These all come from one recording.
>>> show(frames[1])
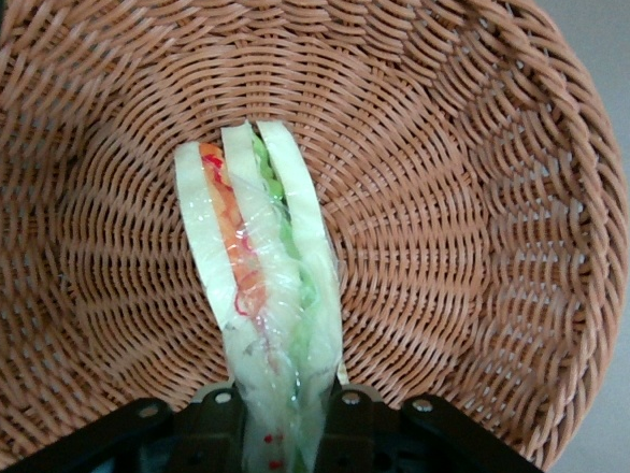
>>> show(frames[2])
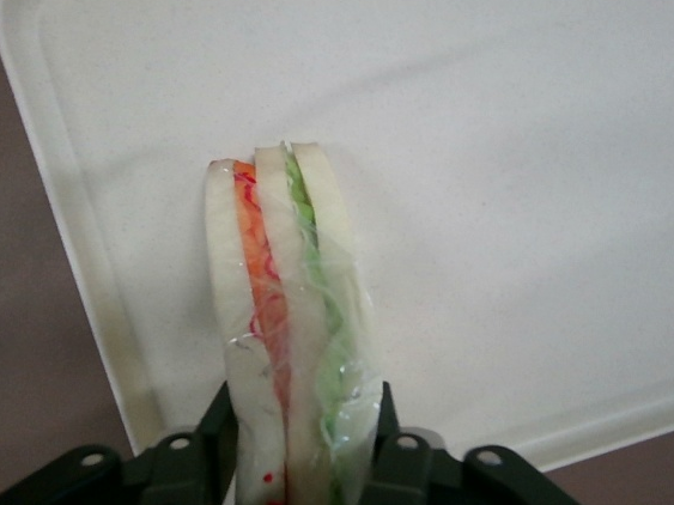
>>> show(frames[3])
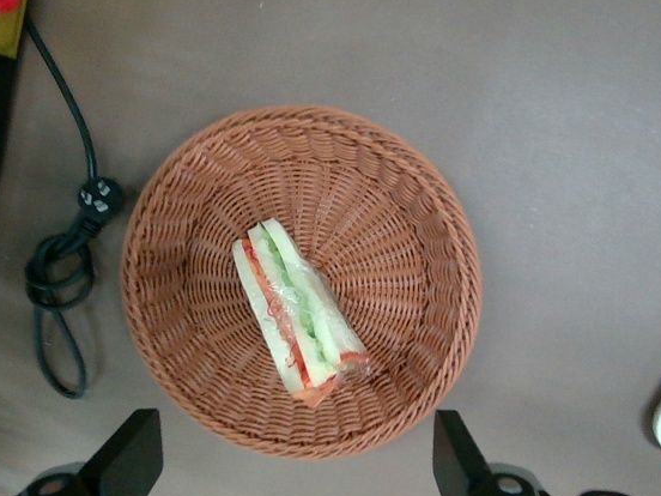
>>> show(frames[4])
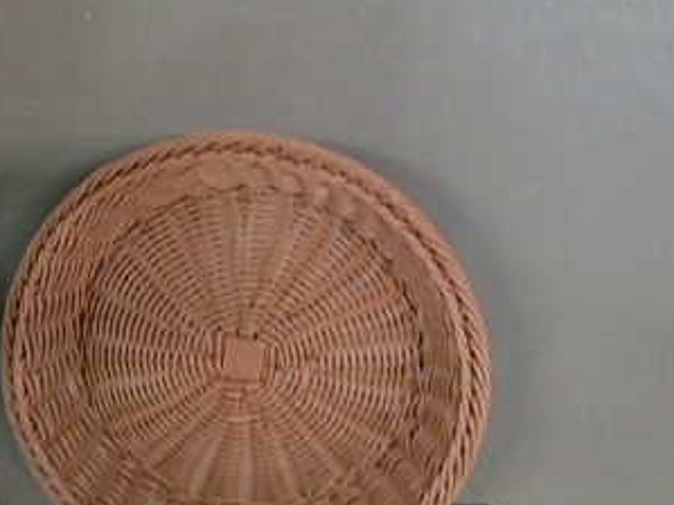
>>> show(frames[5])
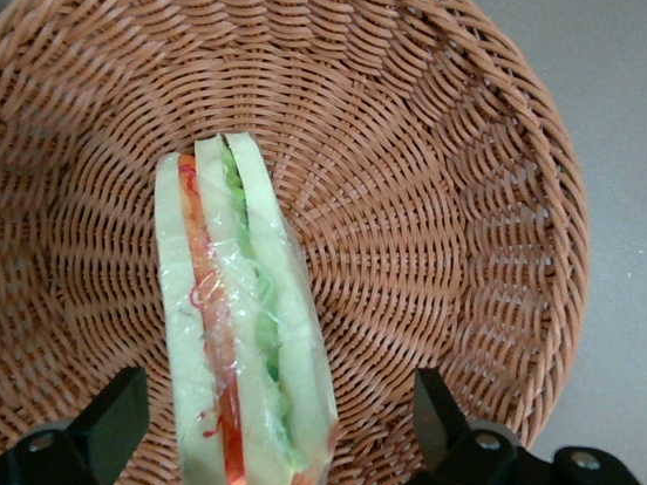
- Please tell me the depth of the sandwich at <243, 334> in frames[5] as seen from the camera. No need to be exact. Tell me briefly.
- Its depth is about 149 mm.
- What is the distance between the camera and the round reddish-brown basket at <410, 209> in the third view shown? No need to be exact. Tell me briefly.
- Estimated at 383 mm.
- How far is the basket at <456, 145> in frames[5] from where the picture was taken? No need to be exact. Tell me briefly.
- I'd say 222 mm.
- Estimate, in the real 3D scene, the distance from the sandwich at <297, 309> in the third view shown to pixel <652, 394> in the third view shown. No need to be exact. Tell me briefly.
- I'd say 338 mm.
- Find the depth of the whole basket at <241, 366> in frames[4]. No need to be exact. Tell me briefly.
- Around 554 mm.
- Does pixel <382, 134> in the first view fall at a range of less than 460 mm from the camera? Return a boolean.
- True
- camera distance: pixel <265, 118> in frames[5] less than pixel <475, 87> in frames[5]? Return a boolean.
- False
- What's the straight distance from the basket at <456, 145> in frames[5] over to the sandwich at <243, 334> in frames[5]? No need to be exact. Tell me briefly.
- Just about 140 mm.
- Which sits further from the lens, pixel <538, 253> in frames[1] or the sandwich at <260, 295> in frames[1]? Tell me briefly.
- Pixel <538, 253> in frames[1].
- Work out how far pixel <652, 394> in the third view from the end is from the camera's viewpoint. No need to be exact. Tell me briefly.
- Depth: 411 mm.
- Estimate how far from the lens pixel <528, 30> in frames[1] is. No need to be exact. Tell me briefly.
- Somewhere near 152 mm.
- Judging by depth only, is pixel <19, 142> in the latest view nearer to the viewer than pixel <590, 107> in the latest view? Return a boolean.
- True
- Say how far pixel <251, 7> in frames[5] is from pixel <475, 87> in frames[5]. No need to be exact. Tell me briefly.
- Approximately 106 mm.
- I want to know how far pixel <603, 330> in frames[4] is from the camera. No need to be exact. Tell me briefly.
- The depth is 559 mm.
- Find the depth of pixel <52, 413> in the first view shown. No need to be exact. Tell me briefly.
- Its depth is about 200 mm.
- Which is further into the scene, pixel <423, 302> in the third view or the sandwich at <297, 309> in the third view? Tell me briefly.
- Pixel <423, 302> in the third view, by depth.
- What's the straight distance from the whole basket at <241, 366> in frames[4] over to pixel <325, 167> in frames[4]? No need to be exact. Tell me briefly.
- I'd say 149 mm.
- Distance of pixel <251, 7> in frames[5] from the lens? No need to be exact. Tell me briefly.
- It's about 203 mm away.
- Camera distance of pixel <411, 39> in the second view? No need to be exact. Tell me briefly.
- About 200 mm.
